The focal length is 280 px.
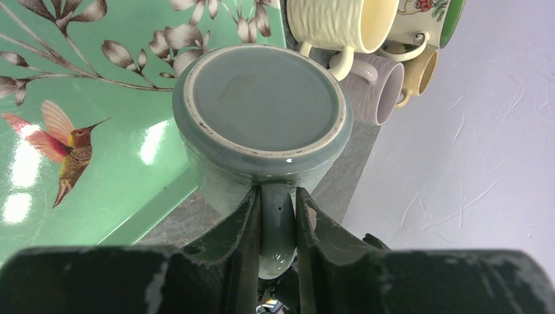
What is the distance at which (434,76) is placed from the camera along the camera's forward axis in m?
0.683

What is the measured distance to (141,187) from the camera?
0.781 feet

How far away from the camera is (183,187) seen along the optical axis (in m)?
0.263

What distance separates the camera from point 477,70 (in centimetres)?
63.8

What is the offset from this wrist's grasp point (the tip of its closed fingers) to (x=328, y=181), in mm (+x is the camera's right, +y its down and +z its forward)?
(98, 30, 431)

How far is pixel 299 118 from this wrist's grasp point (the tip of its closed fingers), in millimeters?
42

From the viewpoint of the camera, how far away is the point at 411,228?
699 mm

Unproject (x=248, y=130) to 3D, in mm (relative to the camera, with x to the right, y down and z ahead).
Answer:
(-17, -14, 140)

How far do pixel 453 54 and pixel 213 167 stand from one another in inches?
28.71

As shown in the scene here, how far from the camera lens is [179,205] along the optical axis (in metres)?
0.285

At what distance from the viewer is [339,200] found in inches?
26.70

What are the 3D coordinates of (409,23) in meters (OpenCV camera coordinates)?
(0.188, -0.199, 0.415)

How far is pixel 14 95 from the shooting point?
0.503ft

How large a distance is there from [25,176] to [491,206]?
30.13 inches

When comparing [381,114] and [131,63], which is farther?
[381,114]

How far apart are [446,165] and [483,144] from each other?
8.7 cm

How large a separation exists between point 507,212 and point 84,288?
768mm

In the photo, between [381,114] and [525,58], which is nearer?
[381,114]

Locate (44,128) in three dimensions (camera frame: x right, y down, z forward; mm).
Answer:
(-144, -18, 169)

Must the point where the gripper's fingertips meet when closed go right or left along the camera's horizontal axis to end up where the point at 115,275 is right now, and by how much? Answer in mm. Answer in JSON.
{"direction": "left", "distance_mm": 17}

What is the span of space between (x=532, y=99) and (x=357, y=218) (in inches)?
18.35

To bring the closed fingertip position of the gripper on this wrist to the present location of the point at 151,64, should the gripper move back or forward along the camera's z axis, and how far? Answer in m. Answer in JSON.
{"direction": "forward", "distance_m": 0.056}

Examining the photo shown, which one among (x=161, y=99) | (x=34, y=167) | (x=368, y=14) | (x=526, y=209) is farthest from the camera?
(x=526, y=209)

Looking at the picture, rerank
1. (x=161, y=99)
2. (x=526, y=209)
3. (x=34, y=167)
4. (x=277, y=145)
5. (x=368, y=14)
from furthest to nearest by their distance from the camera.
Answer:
(x=526, y=209), (x=368, y=14), (x=161, y=99), (x=34, y=167), (x=277, y=145)

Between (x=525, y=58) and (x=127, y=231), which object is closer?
(x=127, y=231)

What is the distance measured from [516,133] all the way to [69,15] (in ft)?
2.492

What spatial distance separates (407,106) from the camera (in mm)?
712
